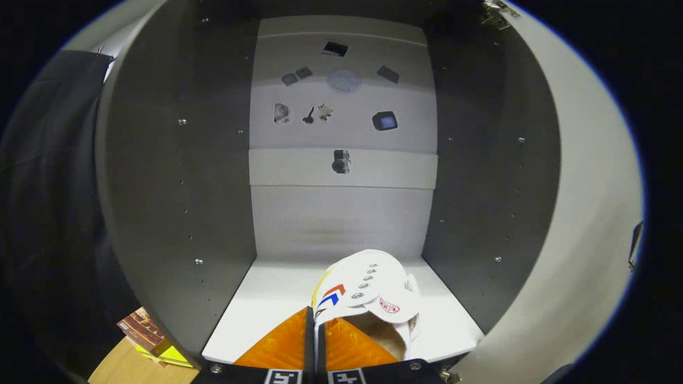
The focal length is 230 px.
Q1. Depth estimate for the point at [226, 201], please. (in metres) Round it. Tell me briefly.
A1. Roughly 0.27 metres from the viewpoint.

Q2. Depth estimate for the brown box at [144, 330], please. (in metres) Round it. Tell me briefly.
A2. Roughly 0.27 metres from the viewpoint.

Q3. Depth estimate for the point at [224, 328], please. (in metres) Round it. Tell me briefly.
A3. Roughly 0.19 metres from the viewpoint.

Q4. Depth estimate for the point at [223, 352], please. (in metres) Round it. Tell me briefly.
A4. Roughly 0.15 metres from the viewpoint.

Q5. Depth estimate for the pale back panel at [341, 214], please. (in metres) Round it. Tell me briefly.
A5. Roughly 0.39 metres from the viewpoint.

